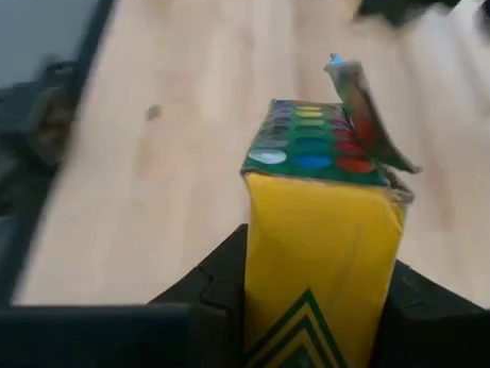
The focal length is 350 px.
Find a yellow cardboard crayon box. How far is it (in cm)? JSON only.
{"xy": [330, 196], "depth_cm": 6.1}
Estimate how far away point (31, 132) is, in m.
0.232
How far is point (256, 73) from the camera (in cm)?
35.7
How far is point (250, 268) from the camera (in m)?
0.066
